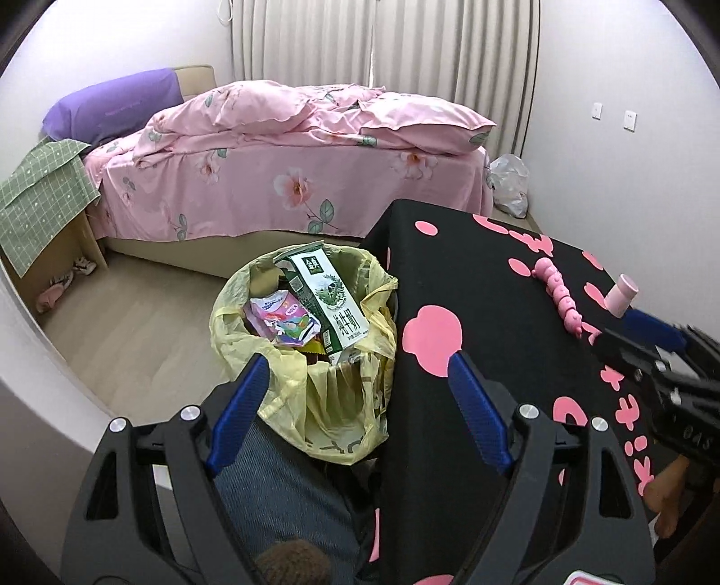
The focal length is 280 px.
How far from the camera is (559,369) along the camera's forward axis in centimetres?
23.9

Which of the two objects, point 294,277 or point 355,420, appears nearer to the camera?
point 355,420

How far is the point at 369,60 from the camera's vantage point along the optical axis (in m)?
1.72

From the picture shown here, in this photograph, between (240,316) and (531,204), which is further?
(531,204)

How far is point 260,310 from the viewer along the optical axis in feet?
1.09

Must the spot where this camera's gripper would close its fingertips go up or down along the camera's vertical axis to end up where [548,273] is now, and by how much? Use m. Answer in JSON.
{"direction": "up", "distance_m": 0.057}

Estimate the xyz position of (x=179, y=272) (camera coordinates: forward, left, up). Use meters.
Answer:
(1.096, 0.823, 0.071)

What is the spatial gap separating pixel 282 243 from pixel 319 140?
0.35 meters

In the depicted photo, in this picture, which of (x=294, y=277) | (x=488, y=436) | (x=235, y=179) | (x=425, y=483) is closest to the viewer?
(x=488, y=436)

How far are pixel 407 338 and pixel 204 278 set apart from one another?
109.0cm

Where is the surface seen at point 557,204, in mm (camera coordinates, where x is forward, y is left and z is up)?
(1302, -1220, 507)

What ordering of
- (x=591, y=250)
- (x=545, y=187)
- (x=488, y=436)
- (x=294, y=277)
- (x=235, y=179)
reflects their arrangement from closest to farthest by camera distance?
(x=488, y=436), (x=294, y=277), (x=235, y=179), (x=591, y=250), (x=545, y=187)

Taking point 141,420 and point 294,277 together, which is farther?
point 141,420

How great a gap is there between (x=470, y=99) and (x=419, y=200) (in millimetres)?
1876

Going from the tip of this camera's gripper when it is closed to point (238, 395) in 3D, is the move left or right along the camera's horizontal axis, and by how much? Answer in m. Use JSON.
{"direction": "left", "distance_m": 0.040}

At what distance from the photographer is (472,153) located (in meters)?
0.59

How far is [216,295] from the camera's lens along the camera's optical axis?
1006 mm

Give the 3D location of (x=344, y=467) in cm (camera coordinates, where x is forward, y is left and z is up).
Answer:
(24.2, 1.3, -18.6)

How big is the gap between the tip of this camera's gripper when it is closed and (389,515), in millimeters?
126

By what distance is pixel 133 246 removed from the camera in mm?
1044

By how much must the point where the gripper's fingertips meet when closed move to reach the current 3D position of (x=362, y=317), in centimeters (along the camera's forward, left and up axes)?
(21.5, -0.8, -0.2)

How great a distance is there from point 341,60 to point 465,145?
206.5cm

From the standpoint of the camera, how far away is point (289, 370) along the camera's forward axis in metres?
0.23

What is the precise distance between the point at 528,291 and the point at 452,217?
0.21 m

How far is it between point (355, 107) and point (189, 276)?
97.7 cm

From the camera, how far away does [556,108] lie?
3.898 ft

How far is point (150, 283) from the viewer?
103.4 cm
